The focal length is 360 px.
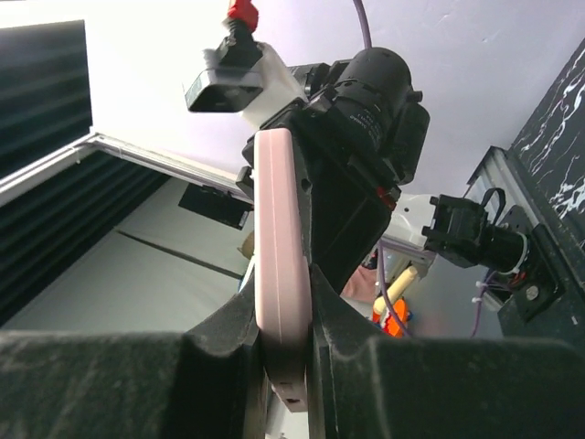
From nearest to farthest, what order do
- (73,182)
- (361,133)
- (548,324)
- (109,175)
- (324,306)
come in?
(324,306), (361,133), (548,324), (73,182), (109,175)

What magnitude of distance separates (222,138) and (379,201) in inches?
27.75

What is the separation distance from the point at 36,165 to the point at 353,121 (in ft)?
2.688

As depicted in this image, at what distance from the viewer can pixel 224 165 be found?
3.006 feet

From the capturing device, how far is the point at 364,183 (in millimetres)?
232

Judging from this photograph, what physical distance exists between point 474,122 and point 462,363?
79.2 centimetres

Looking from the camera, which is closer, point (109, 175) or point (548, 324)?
point (548, 324)

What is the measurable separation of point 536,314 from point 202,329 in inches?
19.65

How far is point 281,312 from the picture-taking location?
0.084 m

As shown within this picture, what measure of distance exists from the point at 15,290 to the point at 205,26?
2.937 meters

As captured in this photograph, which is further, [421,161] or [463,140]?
[421,161]

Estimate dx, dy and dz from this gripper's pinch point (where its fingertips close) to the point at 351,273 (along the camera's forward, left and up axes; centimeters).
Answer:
(8.7, -4.0, -1.3)

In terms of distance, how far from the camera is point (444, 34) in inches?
25.22

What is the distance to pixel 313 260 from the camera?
0.223 meters

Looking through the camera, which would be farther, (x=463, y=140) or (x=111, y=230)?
(x=111, y=230)

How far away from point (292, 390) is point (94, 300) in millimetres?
3345

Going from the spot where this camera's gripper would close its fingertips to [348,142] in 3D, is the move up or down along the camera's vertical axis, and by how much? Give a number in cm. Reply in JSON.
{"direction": "up", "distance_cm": 7.1}

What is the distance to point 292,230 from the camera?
9.3cm

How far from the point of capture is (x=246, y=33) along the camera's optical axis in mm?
207

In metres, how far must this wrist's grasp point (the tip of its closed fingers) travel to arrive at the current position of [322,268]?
0.080

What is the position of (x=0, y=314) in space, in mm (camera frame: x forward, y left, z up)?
(2654, 2192, -681)

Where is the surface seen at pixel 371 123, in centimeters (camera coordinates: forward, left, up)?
(25.1, -5.5, 7.0)

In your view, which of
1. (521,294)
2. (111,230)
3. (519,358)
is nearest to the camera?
(519,358)

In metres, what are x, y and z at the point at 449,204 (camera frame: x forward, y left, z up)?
(0.494, -0.216, 0.026)

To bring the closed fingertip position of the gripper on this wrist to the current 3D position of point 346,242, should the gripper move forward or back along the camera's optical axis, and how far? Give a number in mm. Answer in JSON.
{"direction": "forward", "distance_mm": 83}

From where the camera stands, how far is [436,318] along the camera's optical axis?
0.723 m

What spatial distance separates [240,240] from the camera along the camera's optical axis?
348.7 cm
